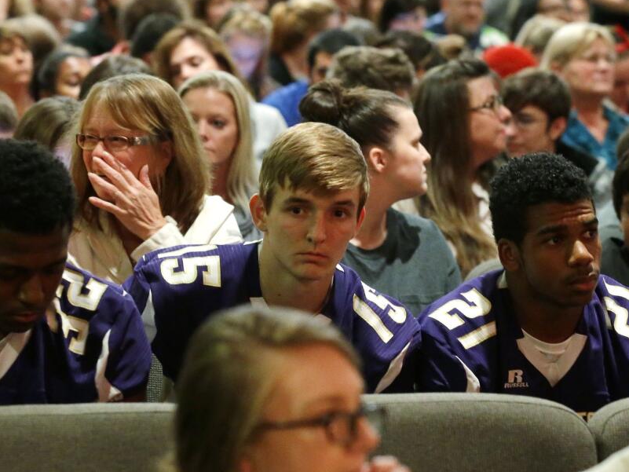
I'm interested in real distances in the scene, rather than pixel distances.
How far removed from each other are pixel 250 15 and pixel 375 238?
6.42 m

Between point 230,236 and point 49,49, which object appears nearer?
point 230,236

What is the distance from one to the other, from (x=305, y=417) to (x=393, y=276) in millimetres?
4338

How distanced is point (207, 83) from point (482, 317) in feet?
10.5

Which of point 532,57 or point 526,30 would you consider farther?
point 526,30

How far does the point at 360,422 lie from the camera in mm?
3517

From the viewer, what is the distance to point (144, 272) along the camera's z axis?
243 inches

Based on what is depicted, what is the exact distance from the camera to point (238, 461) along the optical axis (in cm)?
346

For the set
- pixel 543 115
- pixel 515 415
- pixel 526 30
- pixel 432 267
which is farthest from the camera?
pixel 526 30

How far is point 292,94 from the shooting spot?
12320 millimetres

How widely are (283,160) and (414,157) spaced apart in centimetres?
190

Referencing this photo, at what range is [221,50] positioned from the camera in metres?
11.7

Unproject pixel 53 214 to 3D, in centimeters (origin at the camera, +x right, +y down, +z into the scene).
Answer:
(-53, -4, 505)

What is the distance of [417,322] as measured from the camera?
6246 millimetres

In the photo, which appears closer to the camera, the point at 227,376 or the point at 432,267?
the point at 227,376

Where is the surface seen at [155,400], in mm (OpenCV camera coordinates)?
(-393, 409, 6167)

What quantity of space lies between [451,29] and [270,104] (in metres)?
5.69

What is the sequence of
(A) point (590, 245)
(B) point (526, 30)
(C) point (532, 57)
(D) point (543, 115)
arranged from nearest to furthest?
(A) point (590, 245) < (D) point (543, 115) < (C) point (532, 57) < (B) point (526, 30)

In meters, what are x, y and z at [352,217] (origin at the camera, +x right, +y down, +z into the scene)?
(0.09, -0.04, 6.16)

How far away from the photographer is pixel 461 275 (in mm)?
8429

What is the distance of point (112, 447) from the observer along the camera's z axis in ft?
16.0

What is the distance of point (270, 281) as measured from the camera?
20.1 feet

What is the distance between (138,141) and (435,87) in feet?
9.23
